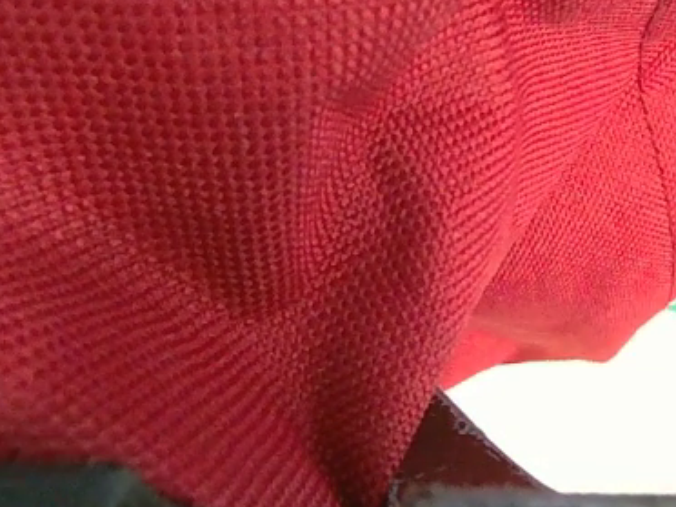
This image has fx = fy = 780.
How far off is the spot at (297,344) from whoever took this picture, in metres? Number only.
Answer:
0.077
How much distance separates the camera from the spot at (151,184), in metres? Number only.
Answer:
0.065
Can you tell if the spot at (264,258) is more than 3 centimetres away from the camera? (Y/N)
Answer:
Y
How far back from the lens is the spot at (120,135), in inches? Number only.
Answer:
2.4
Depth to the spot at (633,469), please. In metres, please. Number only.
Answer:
0.476
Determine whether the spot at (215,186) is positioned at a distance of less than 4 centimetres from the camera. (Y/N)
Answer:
N
